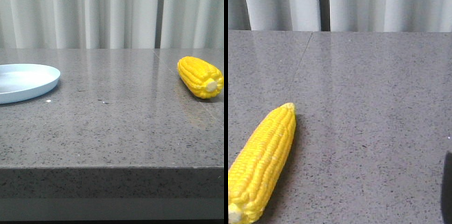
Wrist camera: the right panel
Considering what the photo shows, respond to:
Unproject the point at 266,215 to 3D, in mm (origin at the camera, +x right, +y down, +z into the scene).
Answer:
(-73, 103, 341)

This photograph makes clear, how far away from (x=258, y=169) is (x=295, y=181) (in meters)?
0.06

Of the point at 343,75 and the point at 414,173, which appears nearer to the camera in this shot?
the point at 414,173

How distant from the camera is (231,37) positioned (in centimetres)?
70.4

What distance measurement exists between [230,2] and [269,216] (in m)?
0.54

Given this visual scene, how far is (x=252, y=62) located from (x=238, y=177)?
13.35 inches

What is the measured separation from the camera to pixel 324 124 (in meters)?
0.46

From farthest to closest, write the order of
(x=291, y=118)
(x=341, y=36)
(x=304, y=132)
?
(x=341, y=36) → (x=304, y=132) → (x=291, y=118)

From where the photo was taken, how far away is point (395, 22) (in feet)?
2.34

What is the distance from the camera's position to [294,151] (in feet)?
1.37

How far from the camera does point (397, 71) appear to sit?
57.1 centimetres

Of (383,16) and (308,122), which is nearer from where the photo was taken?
(308,122)

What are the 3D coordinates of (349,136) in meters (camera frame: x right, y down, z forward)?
(0.012, 0.032, 0.436)

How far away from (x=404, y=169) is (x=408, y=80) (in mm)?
198

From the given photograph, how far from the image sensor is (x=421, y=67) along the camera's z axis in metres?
0.58

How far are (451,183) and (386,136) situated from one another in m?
0.32

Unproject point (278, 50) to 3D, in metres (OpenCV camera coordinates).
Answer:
(-0.119, -0.120, 0.649)

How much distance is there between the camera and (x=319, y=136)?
1.435 ft

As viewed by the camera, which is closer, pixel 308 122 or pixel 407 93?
pixel 308 122

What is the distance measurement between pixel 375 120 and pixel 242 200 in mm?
220

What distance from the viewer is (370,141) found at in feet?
1.40

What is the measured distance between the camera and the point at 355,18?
72.4 cm

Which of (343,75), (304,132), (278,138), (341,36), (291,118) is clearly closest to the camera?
(278,138)
